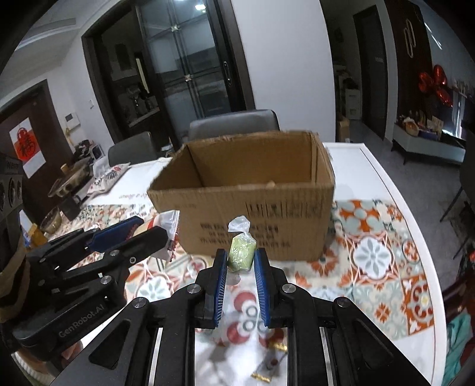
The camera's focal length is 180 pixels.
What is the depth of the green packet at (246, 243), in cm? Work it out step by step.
Actual size ~ 1.7 cm
Opposite edges: (231, 243), (256, 244)
Size in the image = sqrt((256 - 231)**2 + (244 - 243)**2) = 25 px
Depth = focal length * actual size / size in the image = 180 * 1.7 / 25 = 12.2 cm
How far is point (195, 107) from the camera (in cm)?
136.7
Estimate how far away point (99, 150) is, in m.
1.643
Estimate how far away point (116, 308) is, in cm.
6.4
